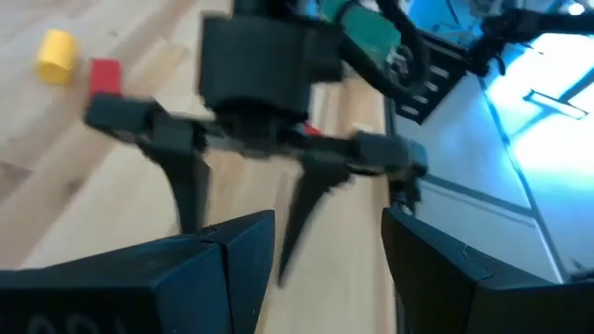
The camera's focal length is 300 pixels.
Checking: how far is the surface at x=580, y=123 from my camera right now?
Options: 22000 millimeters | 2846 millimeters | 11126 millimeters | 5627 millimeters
2846 millimeters
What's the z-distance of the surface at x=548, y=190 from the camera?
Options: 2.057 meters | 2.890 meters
2.057 meters
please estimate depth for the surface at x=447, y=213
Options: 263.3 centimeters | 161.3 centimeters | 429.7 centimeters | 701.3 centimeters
161.3 centimeters
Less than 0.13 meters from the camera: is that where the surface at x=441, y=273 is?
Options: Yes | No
Yes
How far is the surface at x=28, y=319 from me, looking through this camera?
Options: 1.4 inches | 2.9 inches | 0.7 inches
1.4 inches
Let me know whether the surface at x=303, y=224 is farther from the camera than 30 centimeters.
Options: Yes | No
No
